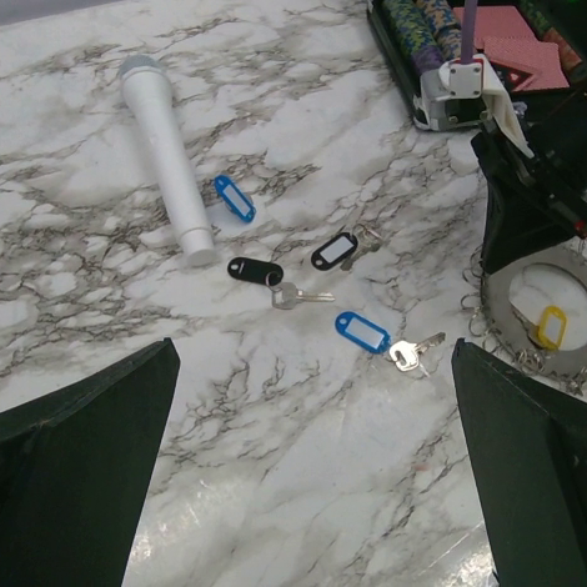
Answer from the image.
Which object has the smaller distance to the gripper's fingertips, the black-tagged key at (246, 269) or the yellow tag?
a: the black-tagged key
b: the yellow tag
a
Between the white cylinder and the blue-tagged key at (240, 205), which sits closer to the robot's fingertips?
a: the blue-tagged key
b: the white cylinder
a
